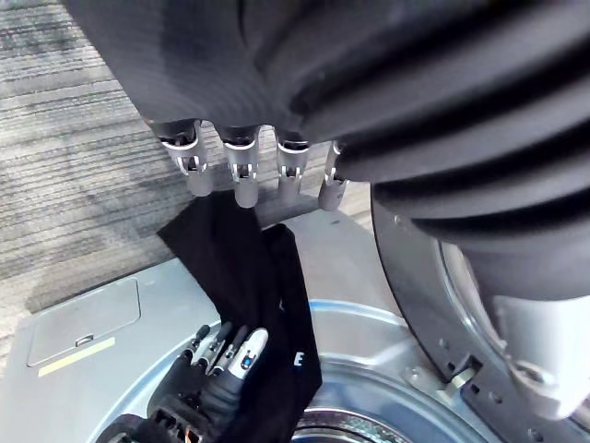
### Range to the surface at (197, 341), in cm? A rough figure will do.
31 cm

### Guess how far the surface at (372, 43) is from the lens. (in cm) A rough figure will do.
5 cm

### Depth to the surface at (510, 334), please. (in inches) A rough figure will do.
3 in

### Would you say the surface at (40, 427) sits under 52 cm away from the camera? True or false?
true

